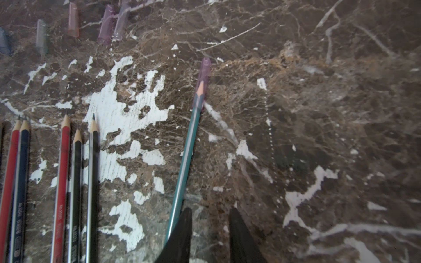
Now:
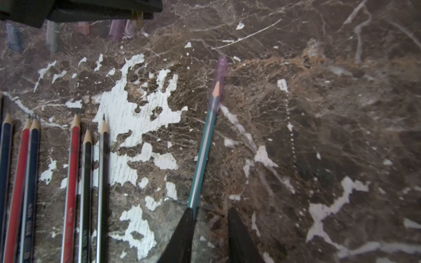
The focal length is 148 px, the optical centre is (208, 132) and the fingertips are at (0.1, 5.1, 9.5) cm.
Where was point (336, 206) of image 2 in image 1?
[309, 193]
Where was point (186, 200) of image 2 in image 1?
[173, 193]
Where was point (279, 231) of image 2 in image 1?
[258, 218]
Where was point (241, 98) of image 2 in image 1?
[224, 96]
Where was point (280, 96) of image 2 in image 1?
[260, 94]
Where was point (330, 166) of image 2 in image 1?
[304, 157]
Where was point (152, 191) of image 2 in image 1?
[140, 186]
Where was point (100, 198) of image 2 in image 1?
[90, 195]
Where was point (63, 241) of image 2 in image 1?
[53, 238]
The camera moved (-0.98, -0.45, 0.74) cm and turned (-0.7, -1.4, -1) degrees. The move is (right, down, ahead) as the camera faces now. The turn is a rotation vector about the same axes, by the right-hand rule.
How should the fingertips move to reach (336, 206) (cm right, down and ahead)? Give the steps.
Same point in image 1: (309, 193)
Lens distortion: small
Corrected for the turn = (309, 193) rotated by (0.7, 1.4, 1) degrees = (313, 194)
Shift in x = 313 − 336 = -23 px
Pixels from centre = 313 − 208 = 105 px
Depth = (focal length × move right − pixels from centre × move ahead) ÷ shift = (148 × (-0.98) − 105 × 0.74) ÷ (-23) = (-145.04 − 77.7) ÷ (-23) = -222.74 ÷ (-23) = 9.7 cm
Right of the camera ≈ 8.4 cm
Down from the camera ≈ 4.6 cm
Offset = (right, down, depth) − fingertips = (8.4, 4.6, 9.7) − (0.1, 5.1, 9.5) = (8.3, -0.5, 0.2) cm
Between the fingers? no
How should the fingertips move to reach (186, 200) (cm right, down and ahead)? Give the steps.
Same point in image 1: (173, 193)
Lens distortion: small
Corrected for the turn = (173, 193) rotated by (0.7, 1.4, 1) degrees = (176, 190)
Shift in x = 176 − 186 = -10 px
Pixels from centre = 176 − 208 = -32 px
Depth = (focal length × move right − pixels from centre × move ahead) ÷ shift = (148 × (-0.98) − (-32) × 0.74) ÷ (-10) = (-145.04 − (-23.68)) ÷ (-10) = -121.36 ÷ (-10) = 12.1 cm
Right of the camera ≈ -1.8 cm
Down from the camera ≈ 5.2 cm
Offset = (right, down, depth) − fingertips = (-1.8, 5.2, 12.1) − (0.1, 5.1, 9.5) = (-1.9, 0.1, 2.6) cm
Between the fingers? no
